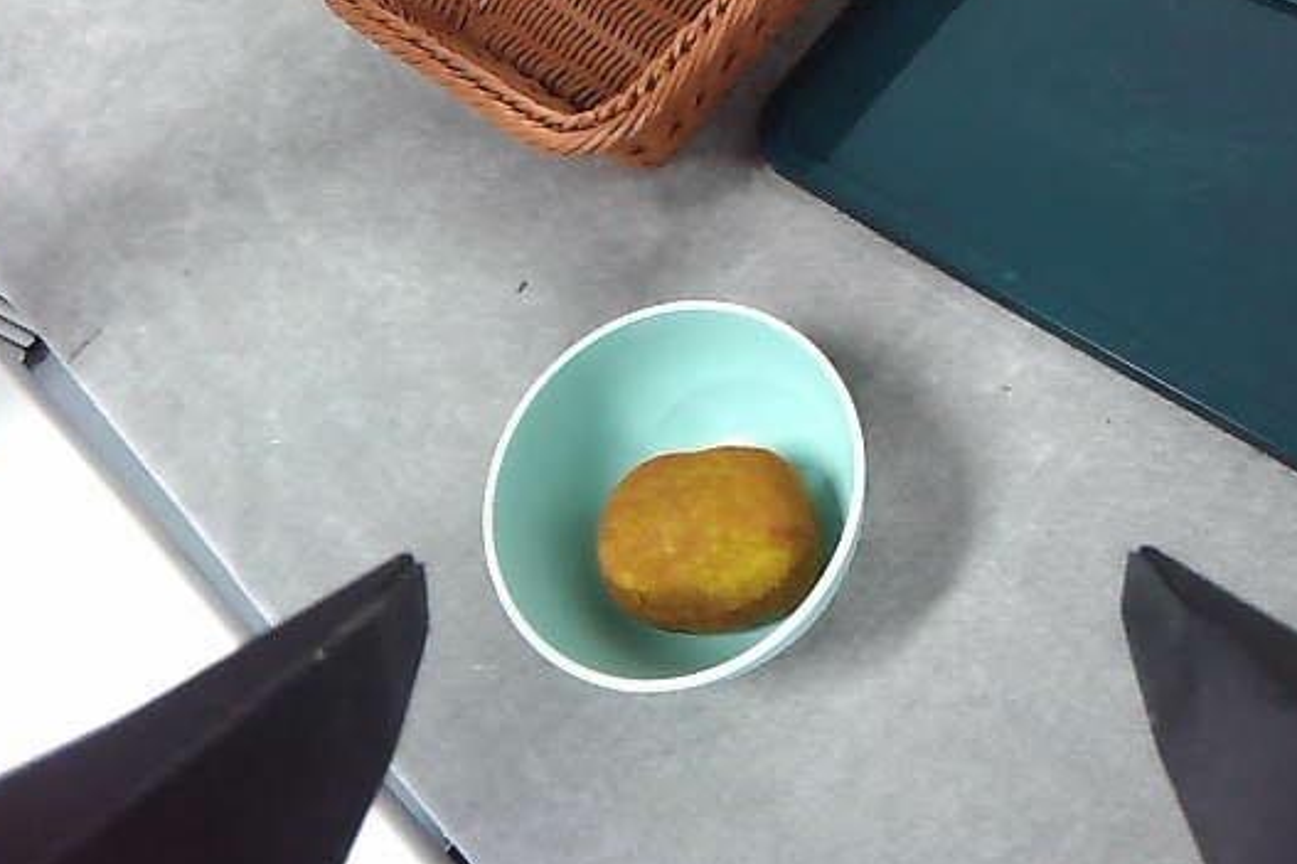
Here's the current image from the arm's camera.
> the brownish-orange fruit how wide
Roughly 69 millimetres.
> Tell me how far into the scene the brownish-orange fruit sits, measured from the camera.
Roughly 330 millimetres.
> Compute the depth of the mint-green bowl in camera coordinates.
Roughly 379 millimetres.
